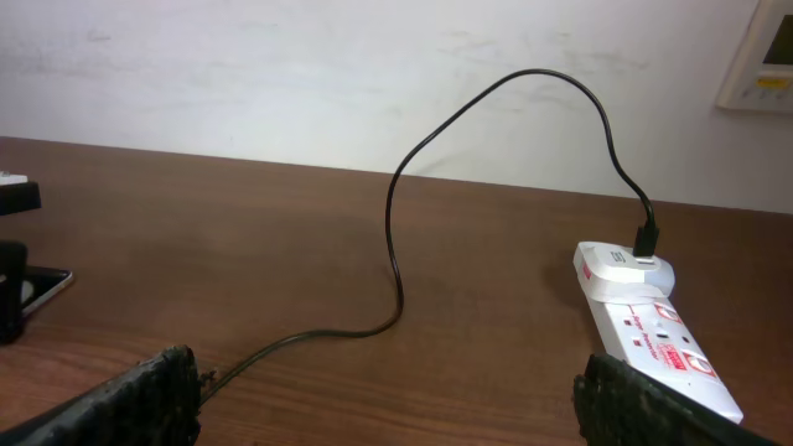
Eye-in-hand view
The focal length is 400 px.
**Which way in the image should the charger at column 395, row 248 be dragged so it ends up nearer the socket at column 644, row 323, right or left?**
right

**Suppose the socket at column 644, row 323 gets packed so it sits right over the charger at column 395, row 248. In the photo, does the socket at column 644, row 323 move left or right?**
left

